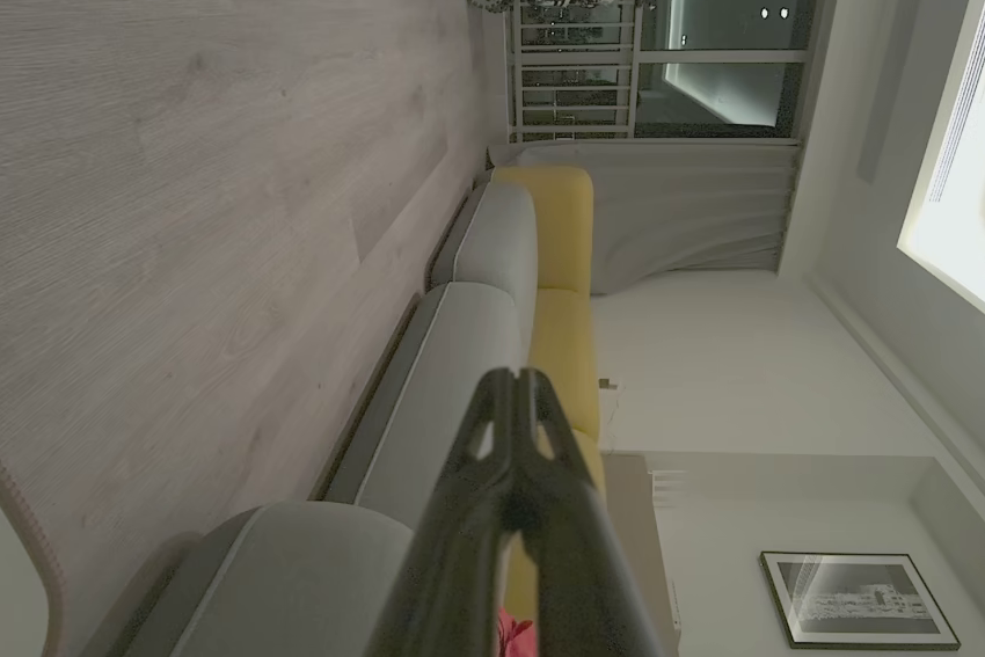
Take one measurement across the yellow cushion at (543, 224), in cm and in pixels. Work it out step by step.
Actual size ≈ 67.5 cm
Edges: (543, 167), (543, 287)
Size in pixels = 287 - 167 = 120 px
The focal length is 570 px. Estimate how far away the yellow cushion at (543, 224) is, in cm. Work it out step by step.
Distance from the camera = focal length · actual size / size in pixels = 570 · 67.5 / 120 = 320.6 cm
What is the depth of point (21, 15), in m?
0.51
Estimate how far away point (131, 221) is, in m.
0.66
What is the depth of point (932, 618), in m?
2.17
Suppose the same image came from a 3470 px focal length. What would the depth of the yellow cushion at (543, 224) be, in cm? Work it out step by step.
Distance from the camera = focal length · actual size / size in pixels = 3470 · 67.5 / 120 = 1951.9 cm
